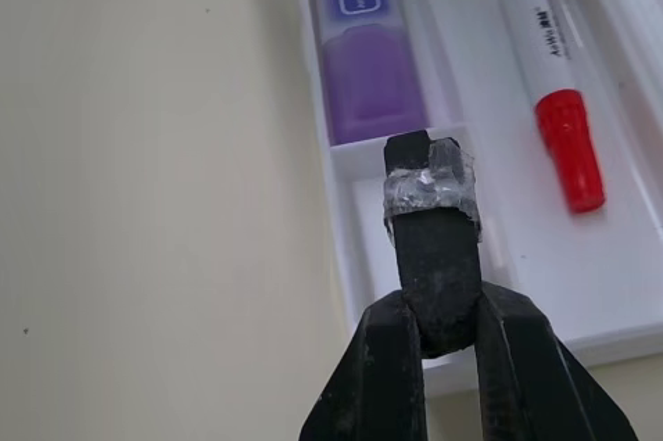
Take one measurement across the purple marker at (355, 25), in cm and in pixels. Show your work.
True size ≈ 2.5 cm
Edges: (319, 31), (401, 19)
Apparent size = √((401 - 319)² + (31 - 19)²) = 83 px
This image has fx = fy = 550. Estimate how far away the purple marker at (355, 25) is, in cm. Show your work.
Distance = focal length × true size / apparent size = 550 × 2.5 / 83 = 16.6 cm
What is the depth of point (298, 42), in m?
0.182
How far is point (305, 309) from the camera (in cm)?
14.4
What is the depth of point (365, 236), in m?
0.150
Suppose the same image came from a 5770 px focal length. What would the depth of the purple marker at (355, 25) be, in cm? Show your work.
Distance = focal length × true size / apparent size = 5770 × 2.5 / 83 = 173.8 cm
